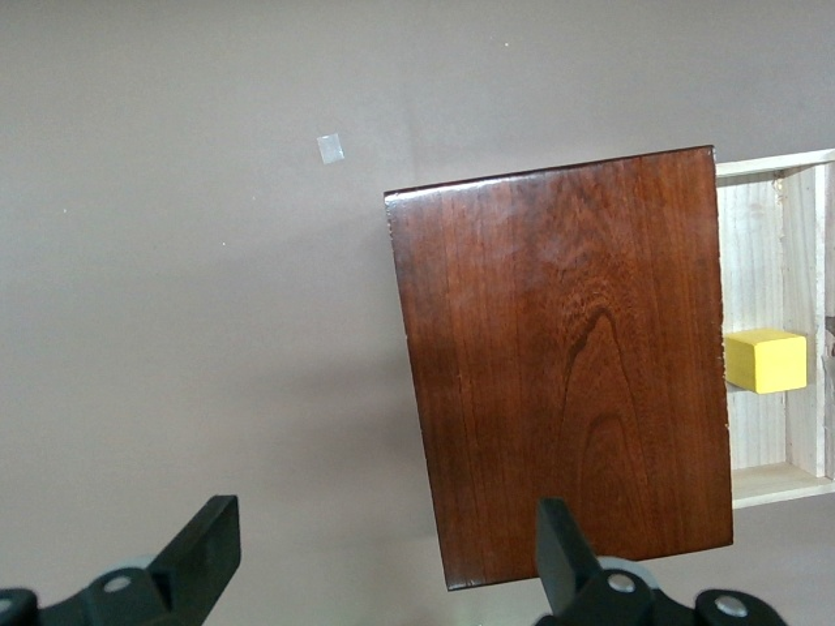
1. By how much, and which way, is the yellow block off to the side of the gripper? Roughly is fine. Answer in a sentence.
My estimate is 32 centimeters right.
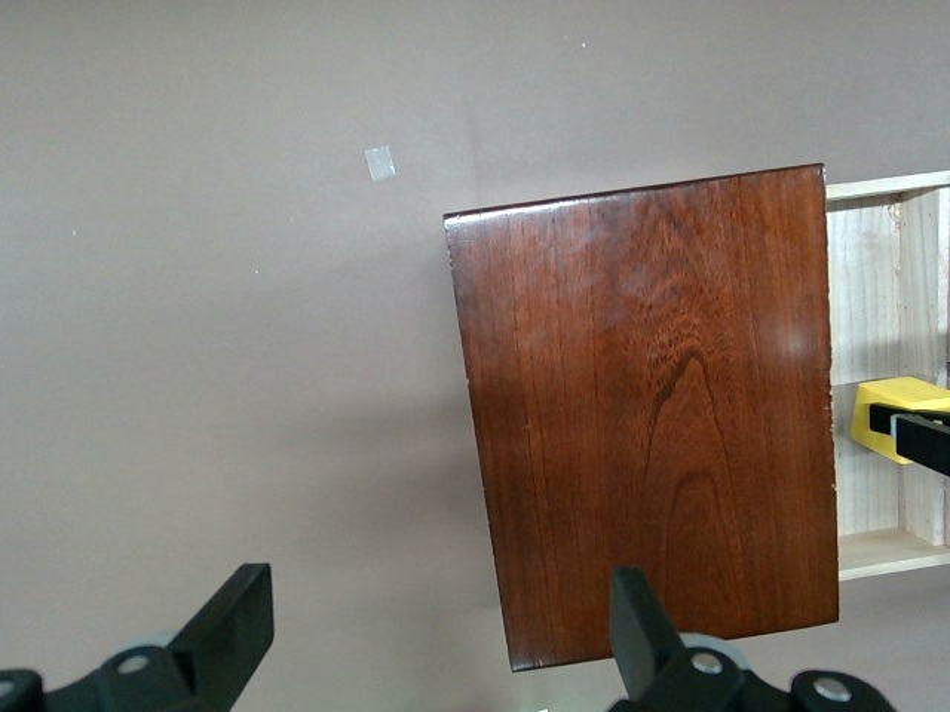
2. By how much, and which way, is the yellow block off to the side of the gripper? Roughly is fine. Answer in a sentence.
My estimate is 34 centimeters right.
